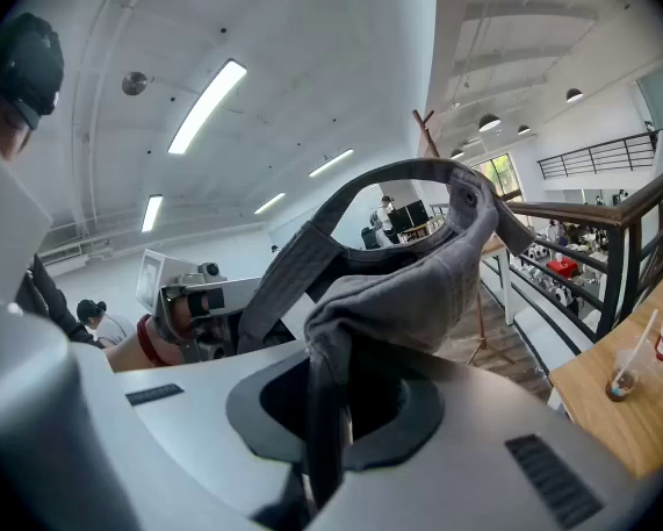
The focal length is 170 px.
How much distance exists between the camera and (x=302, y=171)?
4349 millimetres

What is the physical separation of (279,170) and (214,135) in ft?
7.036

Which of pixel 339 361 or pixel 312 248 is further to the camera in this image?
pixel 312 248

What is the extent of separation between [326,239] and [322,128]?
412.5 centimetres

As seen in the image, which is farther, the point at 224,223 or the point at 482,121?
the point at 224,223

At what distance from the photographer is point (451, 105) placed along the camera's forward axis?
2.693 meters

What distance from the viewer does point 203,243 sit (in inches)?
157.18

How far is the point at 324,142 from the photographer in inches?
142.66

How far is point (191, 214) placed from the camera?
3678 mm

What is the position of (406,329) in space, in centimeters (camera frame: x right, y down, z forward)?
(4.3, 3.7, 9.3)

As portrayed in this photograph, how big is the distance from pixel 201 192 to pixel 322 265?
4889 millimetres

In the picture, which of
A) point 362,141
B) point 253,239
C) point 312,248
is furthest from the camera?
point 253,239

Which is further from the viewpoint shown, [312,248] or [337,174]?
[337,174]

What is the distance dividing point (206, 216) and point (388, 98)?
16.842 feet

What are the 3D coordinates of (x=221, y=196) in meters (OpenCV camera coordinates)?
(-2.982, -1.785, 4.074)

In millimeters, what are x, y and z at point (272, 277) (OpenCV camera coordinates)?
(-42, 9, 122)

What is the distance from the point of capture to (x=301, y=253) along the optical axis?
0.383 feet

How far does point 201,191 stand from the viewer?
3.425m

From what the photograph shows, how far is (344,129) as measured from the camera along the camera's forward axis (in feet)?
10.849

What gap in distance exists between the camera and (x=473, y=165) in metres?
4.394

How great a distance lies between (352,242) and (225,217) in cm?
365.0

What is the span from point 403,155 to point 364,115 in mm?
1405

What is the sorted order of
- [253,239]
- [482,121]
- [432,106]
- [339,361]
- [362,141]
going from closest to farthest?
[339,361]
[432,106]
[482,121]
[362,141]
[253,239]
